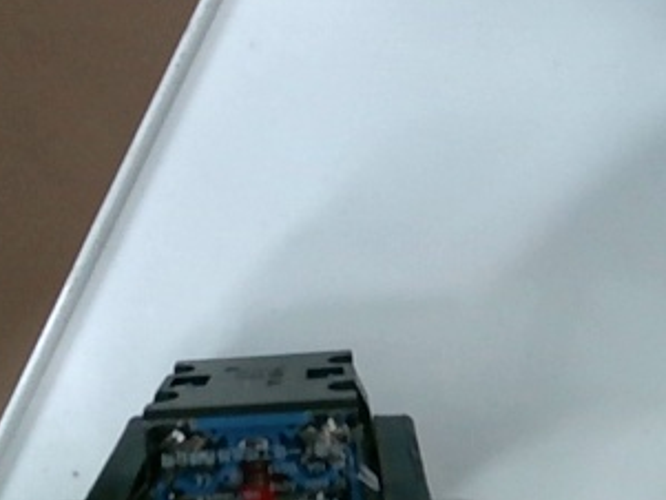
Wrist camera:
(1) Compute the depth of the spot seen at [257, 490] in camera coordinates.
Solution: 137 mm
(2) Please report the distance between the lens and the point at [543, 231].
Solution: 180 mm
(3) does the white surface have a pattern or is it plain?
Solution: plain, just some soft shadows
(4) What distance is the point at [357, 204] from the camera at?
Solution: 176 mm
(5) Say how far the point at [220, 363] is from the spot seen at [257, 490].
Solution: 34 mm
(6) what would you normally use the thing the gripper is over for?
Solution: It looks like a white table or board, normally used to put things on or work on.
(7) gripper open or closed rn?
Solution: can't tell from this view
